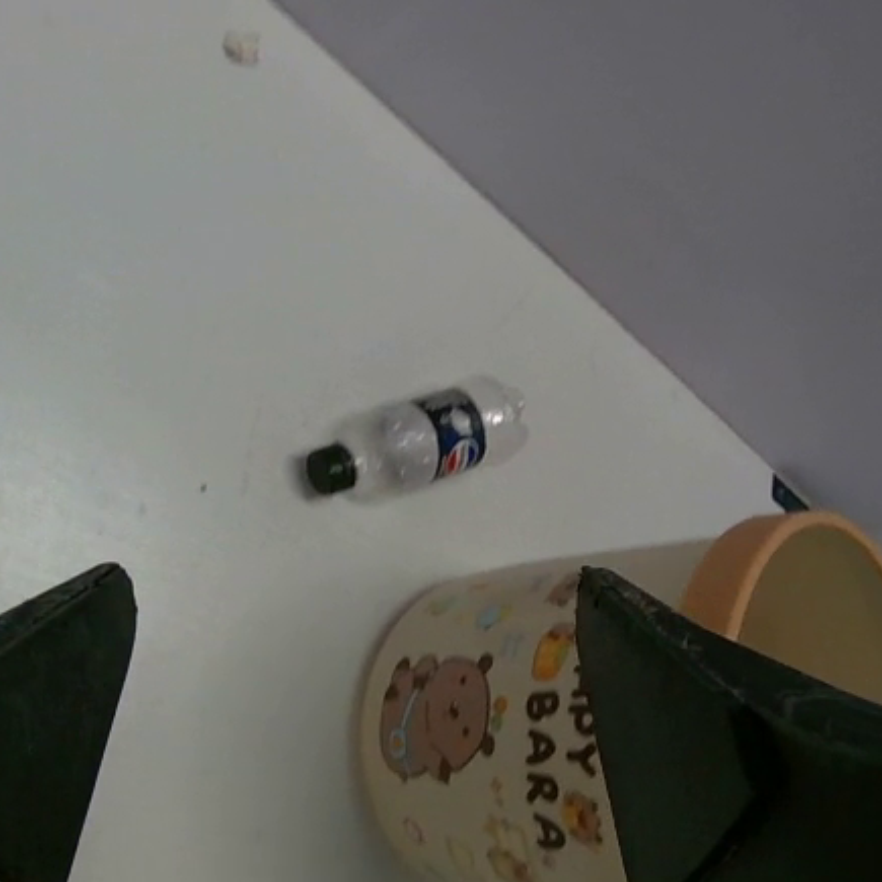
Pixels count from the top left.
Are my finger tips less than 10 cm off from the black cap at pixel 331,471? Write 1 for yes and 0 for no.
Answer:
0
